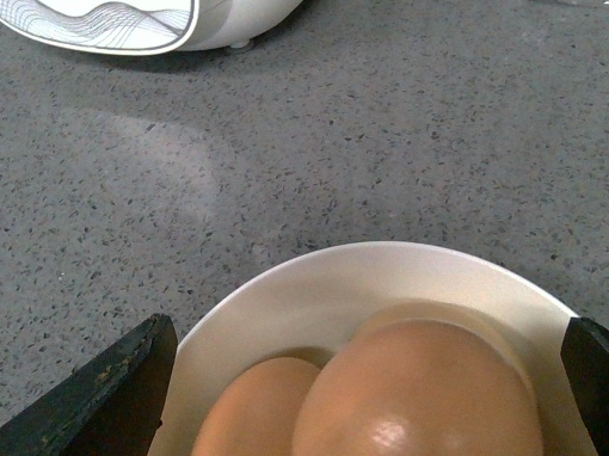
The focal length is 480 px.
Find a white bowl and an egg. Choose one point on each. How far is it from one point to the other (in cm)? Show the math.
White bowl: at (305, 307), depth ≈ 13.3 cm
Egg: at (416, 414), depth ≈ 9.2 cm
Gap in the image plane ≈ 2.7 cm
Depth gap = 13.3 - 9.2 = 4.1 cm
Distance = √(gap in the image plane² + depth gap²) = √(2.7² + 4.1²) = 4.9 cm
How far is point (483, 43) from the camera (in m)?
0.273
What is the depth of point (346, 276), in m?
0.133
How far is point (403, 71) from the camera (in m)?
0.262
